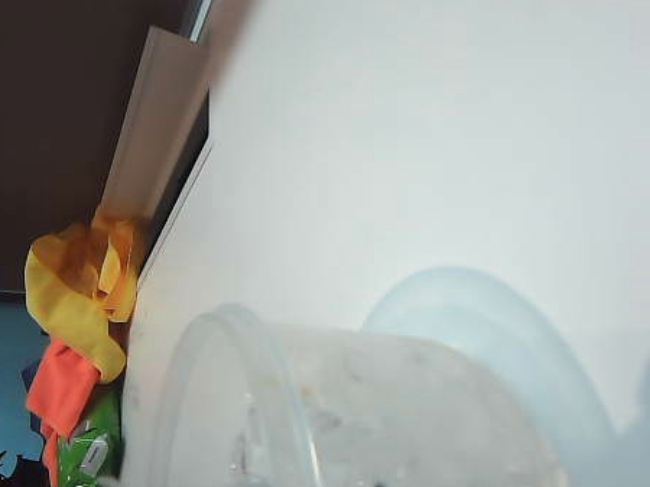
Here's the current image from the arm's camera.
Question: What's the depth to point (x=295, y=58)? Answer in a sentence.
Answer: The camera sees point (x=295, y=58) at a depth of 37.4 cm.

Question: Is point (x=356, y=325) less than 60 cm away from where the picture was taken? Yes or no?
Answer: Yes

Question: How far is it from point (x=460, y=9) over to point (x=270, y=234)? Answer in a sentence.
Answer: distance from point (x=460, y=9) to point (x=270, y=234) is roughly 19.1 cm

